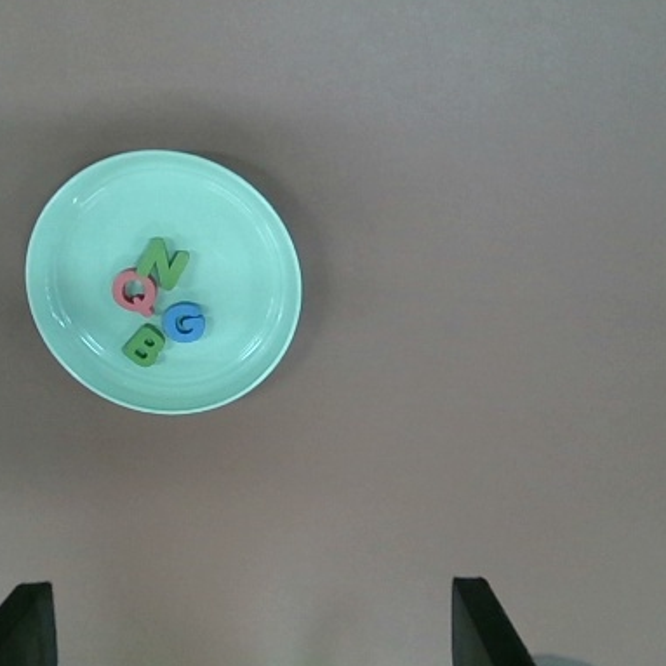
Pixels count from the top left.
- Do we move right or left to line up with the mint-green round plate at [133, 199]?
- Left, as far as I can tell.
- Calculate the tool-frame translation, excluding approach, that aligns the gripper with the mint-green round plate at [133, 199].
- It's 10.4 centimetres left and 12.7 centimetres up in the gripper's frame.
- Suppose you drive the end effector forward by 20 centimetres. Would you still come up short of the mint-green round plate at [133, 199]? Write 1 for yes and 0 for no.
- 1
